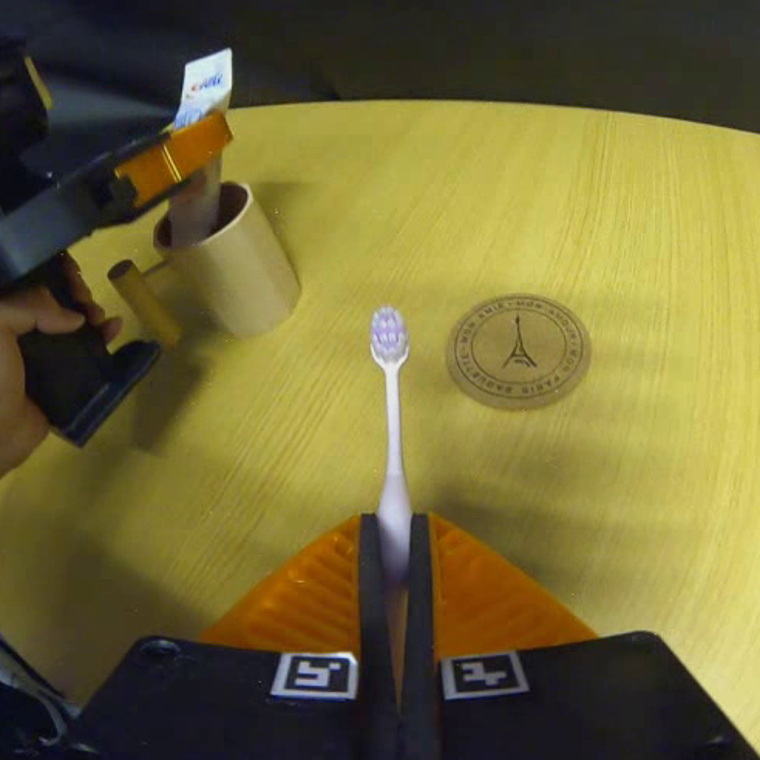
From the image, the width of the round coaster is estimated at 9.3 cm.
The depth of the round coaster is 30.8 cm.
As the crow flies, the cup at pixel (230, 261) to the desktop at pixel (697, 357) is 31.6 cm.
